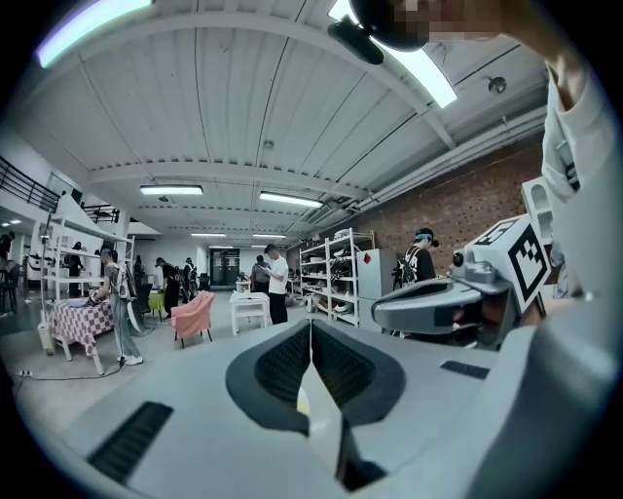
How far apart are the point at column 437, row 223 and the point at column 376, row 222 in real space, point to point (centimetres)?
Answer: I get 131 cm.
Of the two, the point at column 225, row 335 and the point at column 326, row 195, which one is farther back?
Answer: The point at column 326, row 195 is farther.
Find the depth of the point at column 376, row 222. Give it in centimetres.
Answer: It's roughly 302 cm from the lens.
